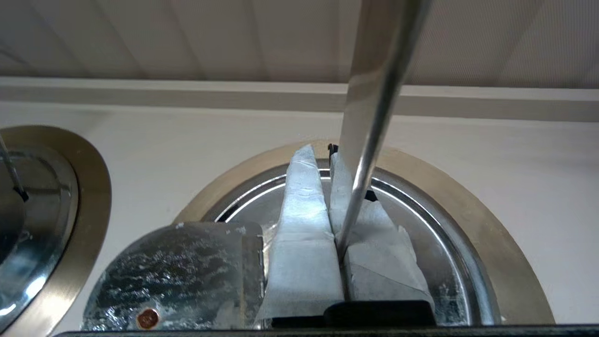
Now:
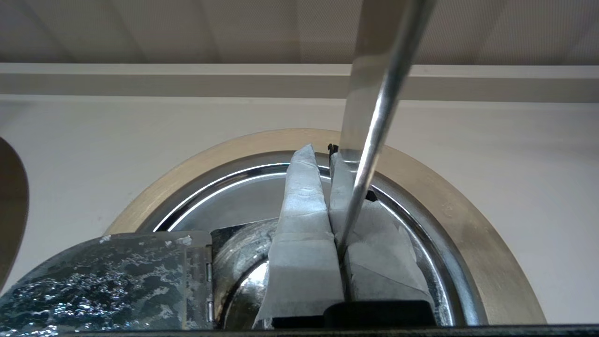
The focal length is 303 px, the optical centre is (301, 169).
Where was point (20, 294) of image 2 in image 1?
[122, 263]
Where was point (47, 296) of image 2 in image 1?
[140, 266]
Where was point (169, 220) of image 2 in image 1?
[226, 214]
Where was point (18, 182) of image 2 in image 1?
[102, 177]
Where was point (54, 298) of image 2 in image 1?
[145, 268]
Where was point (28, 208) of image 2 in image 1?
[111, 199]
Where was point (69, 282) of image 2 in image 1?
[155, 257]
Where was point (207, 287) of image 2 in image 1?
[259, 269]
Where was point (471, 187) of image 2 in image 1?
[489, 196]
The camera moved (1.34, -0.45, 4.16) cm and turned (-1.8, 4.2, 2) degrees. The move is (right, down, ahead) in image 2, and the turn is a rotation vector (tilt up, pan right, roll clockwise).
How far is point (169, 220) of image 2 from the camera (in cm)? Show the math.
Same point in image 1: (226, 214)
Lens distortion: small
With the camera's turn undone = (226, 214) rotated by (1.8, -4.2, -2) degrees = (204, 208)
Disparity in x = 204 − 169 = 35 px
Pixels from centre = 204 − 301 = -97 px
Depth = (focal length × move right − pixels from centre × move ahead) / disparity = (303 × 1.34 − (-97) × 4.16) / 35 = (406.02 − (-403.52)) / 35 = 809.54 / 35 = 23.1 cm
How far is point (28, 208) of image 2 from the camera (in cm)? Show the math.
Same point in image 1: (111, 199)
Lens distortion: small
With the camera's turn undone = (111, 199) rotated by (1.8, -4.2, -2) degrees = (80, 198)
Disparity in x = 80 − 28 = 52 px
Pixels from centre = 80 − 301 = -221 px
Depth = (focal length × move right − pixels from centre × move ahead) / disparity = (303 × 1.34 − (-221) × 4.16) / 52 = (406.02 − (-919.36)) / 52 = 1325.38 / 52 = 25.5 cm
